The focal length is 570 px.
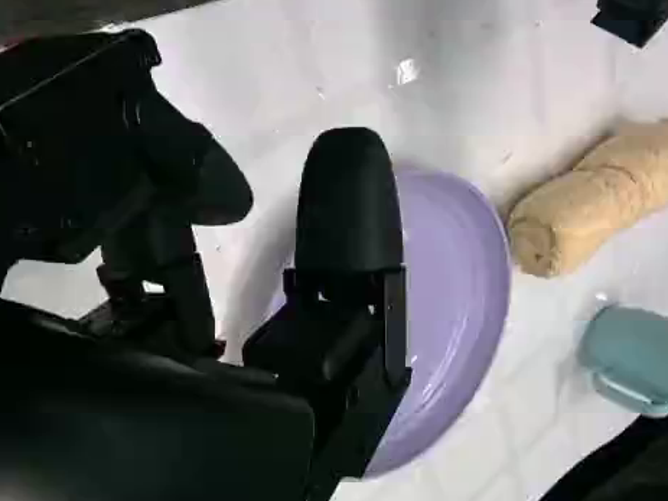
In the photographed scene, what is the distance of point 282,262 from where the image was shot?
0.983 ft

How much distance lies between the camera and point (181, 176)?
0.328 ft

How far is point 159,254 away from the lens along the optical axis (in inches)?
4.37

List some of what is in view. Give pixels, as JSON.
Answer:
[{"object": "towel", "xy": [608, 194]}, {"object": "plate", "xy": [456, 303]}]

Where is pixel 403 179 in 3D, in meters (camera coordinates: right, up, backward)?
(0.037, 0.038, -0.311)

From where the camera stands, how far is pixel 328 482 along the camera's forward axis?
96mm

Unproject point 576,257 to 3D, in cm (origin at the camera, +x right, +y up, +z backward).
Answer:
(16.1, -0.5, -37.9)

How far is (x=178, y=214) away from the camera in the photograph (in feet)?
0.364

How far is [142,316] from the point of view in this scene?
0.368 ft

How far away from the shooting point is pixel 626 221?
399 mm

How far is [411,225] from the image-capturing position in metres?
0.344
